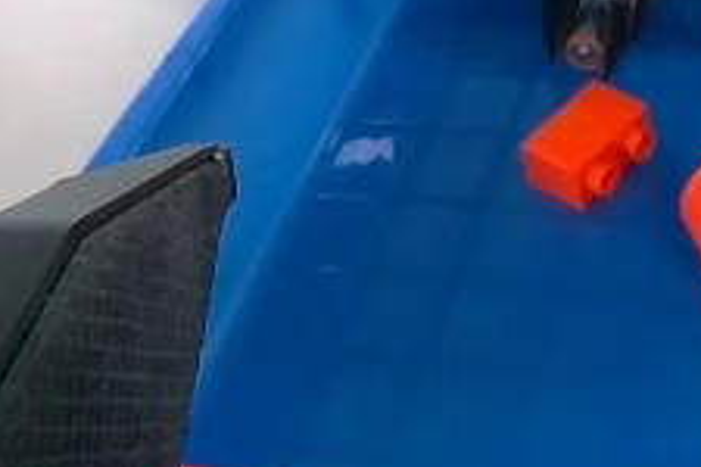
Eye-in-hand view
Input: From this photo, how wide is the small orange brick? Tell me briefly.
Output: Somewhere near 3.3 centimetres.
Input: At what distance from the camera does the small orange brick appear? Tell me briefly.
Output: 31.0 centimetres.
